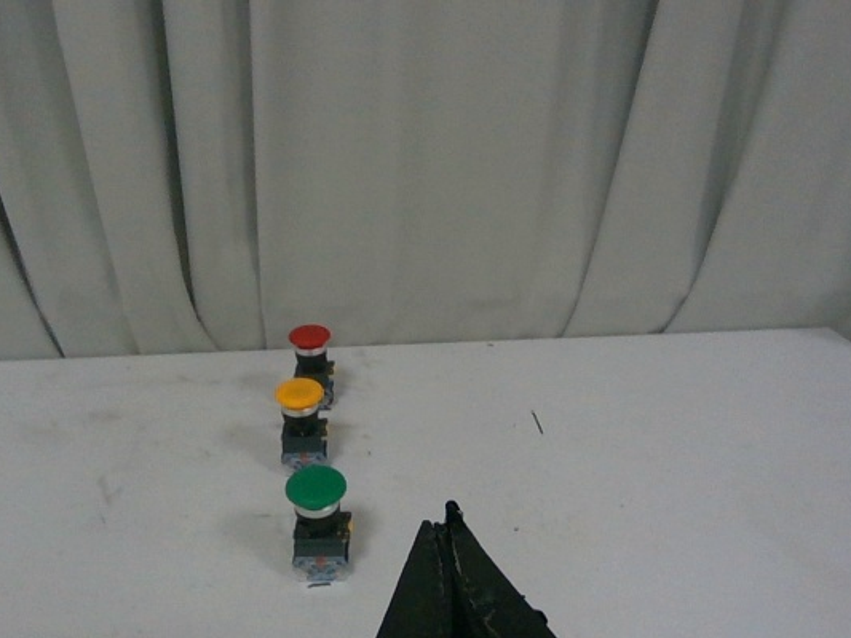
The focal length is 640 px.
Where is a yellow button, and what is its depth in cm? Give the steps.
Location: (302, 391)
Edge pixels: (275, 393), (323, 393)
Span in the image = 323 - 275 = 48 px
Physical span ~ 3.7 cm
Distance = focal length * physical span / span in the image = 640 * 3.7 / 48 = 49.3 cm
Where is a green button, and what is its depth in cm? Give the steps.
Location: (316, 487)
Edge pixels: (286, 487), (345, 487)
Span in the image = 345 - 286 = 59 px
Physical span ~ 3.6 cm
Distance = focal length * physical span / span in the image = 640 * 3.6 / 59 = 39.1 cm
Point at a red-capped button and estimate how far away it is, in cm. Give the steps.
Location: (308, 335)
Edge pixels: (289, 337), (329, 337)
Span in the image = 329 - 289 = 40 px
Physical span ~ 3.6 cm
Distance = focal length * physical span / span in the image = 640 * 3.6 / 40 = 57.6 cm
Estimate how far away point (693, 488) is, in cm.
49.8
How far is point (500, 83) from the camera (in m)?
0.542
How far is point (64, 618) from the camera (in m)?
0.406
